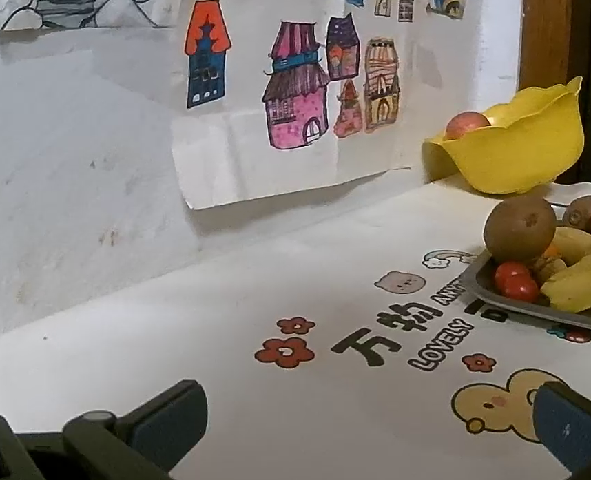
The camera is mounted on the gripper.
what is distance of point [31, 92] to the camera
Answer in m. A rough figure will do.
0.26

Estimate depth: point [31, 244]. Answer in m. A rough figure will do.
0.28

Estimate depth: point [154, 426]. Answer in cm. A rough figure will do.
10

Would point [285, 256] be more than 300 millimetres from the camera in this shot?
Yep.

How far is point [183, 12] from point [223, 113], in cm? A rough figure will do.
9

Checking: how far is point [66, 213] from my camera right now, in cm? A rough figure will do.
30

